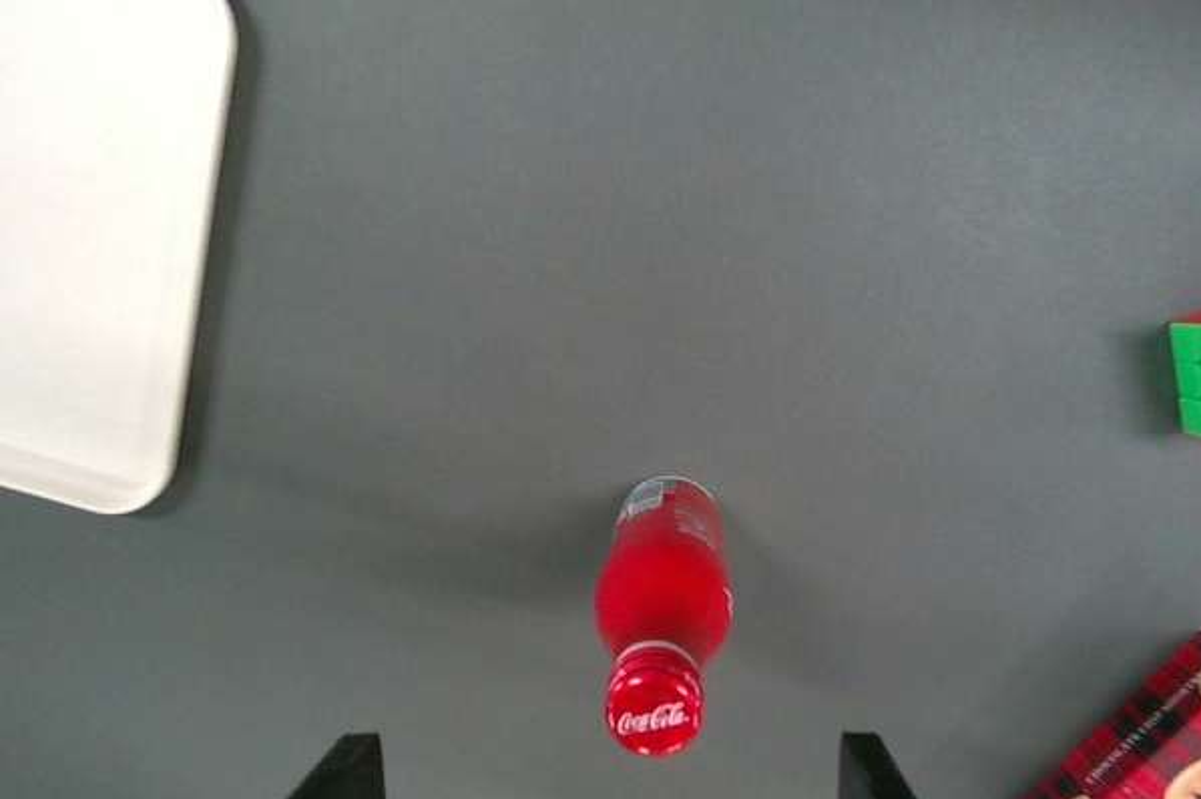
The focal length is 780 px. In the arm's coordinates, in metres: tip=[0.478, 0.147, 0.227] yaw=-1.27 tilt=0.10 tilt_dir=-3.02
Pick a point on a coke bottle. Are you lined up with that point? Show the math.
Coke bottle: pixel (663, 603)
Where the gripper would land: (637, 521)
Gap right in the picture ≈ 0.012 m
Gap up in the picture ≈ -0.013 m
Picture right, in the arm's axes = (cos(yaw), sin(yaw)) = (cos(-1.27), sin(-1.27)) = (0.296, -0.955)
Picture up, in the arm's axes = (-sin(yaw), cos(yaw)) = (0.955, 0.296)
Move = gap right × picture right + gap up × picture up = 0.012 × (0.296, -0.955) + (-0.013) × (0.955, 0.296) = (-0.009, -0.015) m
Target = tip + move = (0.478, 0.147) + (-0.009, -0.015) = (0.469, 0.132) m
Distance to move = √((-0.009)² + (-0.015)²) = 0.017 m
Lined up (within 0.02 m)? 0.017 < 0.02, so yes
